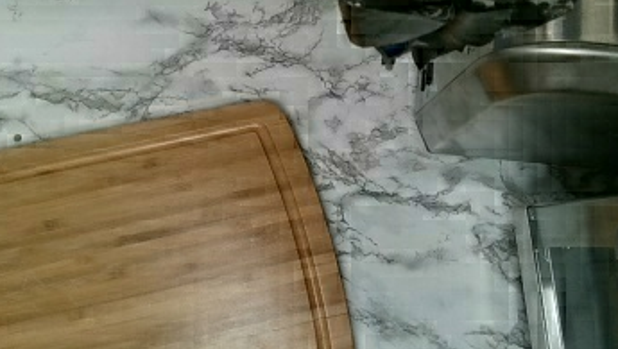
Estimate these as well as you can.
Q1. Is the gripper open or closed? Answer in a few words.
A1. Can't tell from this view

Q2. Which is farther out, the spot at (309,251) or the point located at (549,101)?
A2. The spot at (309,251)

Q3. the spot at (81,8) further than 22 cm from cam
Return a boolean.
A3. True

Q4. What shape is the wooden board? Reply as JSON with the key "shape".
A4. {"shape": "rectangular with a rounded corner and a curved side"}

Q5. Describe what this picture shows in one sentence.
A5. A wooden cutting board lies on a white and grey marble-patterned surface, with shiny metal objects on the right and a dark object at the top edge.

